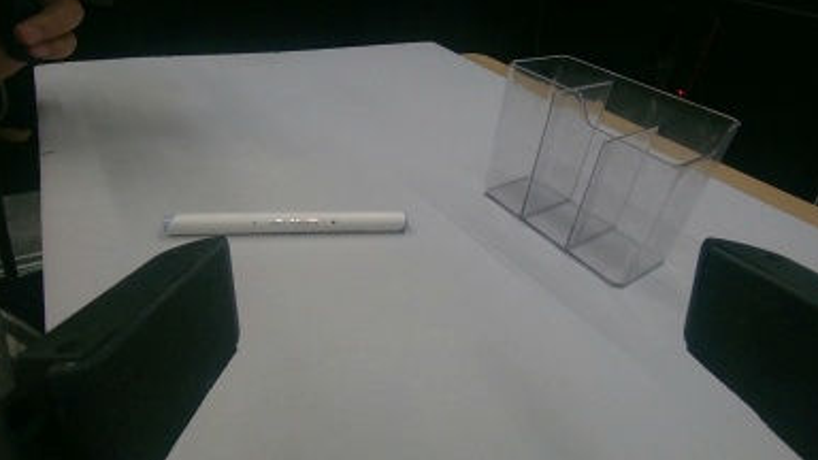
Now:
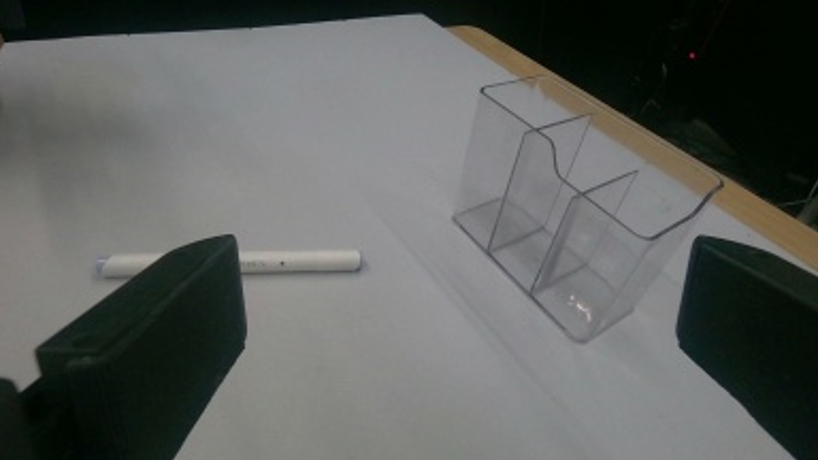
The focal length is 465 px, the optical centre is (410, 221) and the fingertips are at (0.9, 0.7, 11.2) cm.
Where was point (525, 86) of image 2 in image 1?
[550, 63]
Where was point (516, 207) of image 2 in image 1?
[543, 185]
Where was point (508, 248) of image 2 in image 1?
[539, 214]
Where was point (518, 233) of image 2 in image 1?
[548, 203]
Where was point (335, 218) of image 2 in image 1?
[376, 192]
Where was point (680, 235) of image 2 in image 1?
[707, 170]
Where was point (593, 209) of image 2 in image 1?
[625, 150]
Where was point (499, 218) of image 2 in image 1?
[528, 192]
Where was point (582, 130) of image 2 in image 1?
[607, 93]
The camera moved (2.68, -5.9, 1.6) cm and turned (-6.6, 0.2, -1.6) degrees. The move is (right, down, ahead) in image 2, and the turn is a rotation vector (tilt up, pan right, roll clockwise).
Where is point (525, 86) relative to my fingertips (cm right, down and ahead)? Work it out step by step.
Same point in image 1: (550, 63)
Lens distortion: small
Without the rotation = (550, 63) rotated by (6.6, -0.2, 1.6) degrees = (560, 5)
Shift in y = 5 - 86 = -81 px
Pixels from centre = 5 - 221 = -216 px
Depth = (focal length · move down - pixels from centre · move ahead) / shift = (465 · (-5.9) - (-216) · 1.6) / (-81) = (-2743.5 - (-345.6)) / (-81) = -2397.9 / (-81) = 29.6 cm
Right of the camera = (x - centre x) · depth / focal length = (525 - 410) · 29.6 / 465 = 7.3 cm
Down from the camera = (y - centre y) · depth / focal length = (86 - 221) · 29.6 / 465 = -8.6 cm
Offset = (right, down, depth) - fingertips = (7.3, -8.6, 29.6) - (0.9, 0.7, 11.2) = (6.4, -9.3, 18.4) cm
Is that point where the fingertips would close? no
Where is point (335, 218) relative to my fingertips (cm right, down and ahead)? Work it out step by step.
Same point in image 1: (376, 192)
Lens distortion: small
Without the rotation = (376, 192) rotated by (6.6, -0.2, 1.6) degrees = (375, 137)
Shift in y = 137 - 218 = -81 px
Pixels from centre = 137 - 221 = -84 px
Depth = (focal length · move down - pixels from centre · move ahead) / shift = (465 · (-5.9) - (-84) · 1.6) / (-81) = (-2743.5 - (-134.4)) / (-81) = -2609.1 / (-81) = 32.2 cm
Right of the camera = (x - centre x) · depth / focal length = (335 - 410) · 32.2 / 465 = -5.2 cm
Down from the camera = (y - centre y) · depth / focal length = (218 - 221) · 32.2 / 465 = -0.2 cm
Offset = (right, down, depth) - fingertips = (-5.2, -0.2, 32.2) - (0.9, 0.7, 11.2) = (-6.1, -0.9, 21.0) cm
Is that point where the fingertips would close? no
